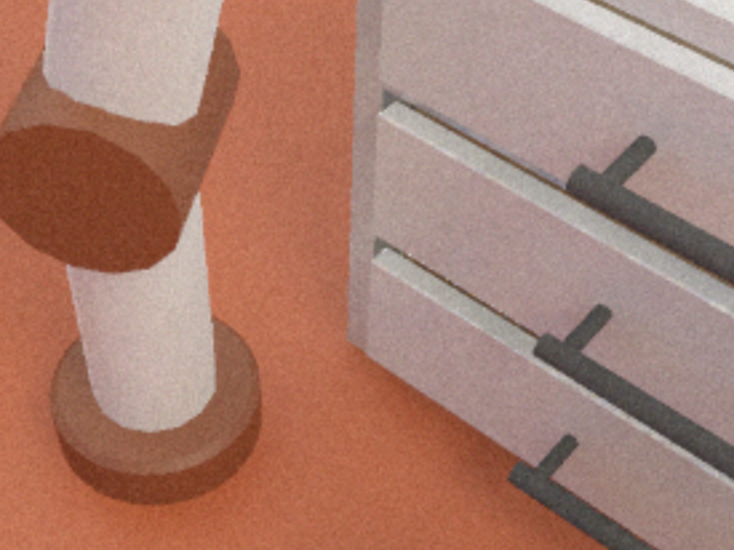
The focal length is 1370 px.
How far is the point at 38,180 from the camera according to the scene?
49.9 cm

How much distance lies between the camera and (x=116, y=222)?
509 millimetres

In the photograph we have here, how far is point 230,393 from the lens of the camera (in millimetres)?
652

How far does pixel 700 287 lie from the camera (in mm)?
512

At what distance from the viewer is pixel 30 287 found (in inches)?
29.04

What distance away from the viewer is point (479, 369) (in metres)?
0.634

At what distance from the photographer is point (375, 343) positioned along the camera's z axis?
0.680 meters

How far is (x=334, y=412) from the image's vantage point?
2.262ft
